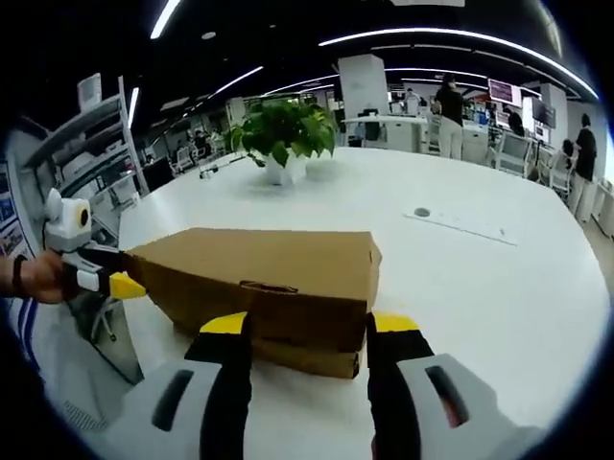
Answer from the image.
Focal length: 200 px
The spot at x=257, y=113 vs the spot at x=203, y=264: is the first one nearer the camera? Return a boolean.
False
Work out how far the spot at x=405, y=118 is from the camera's viewpoint.
2701 mm.
Find the depth of the spot at x=259, y=389.
172 mm.
Find the depth of the spot at x=190, y=195.
849 mm.
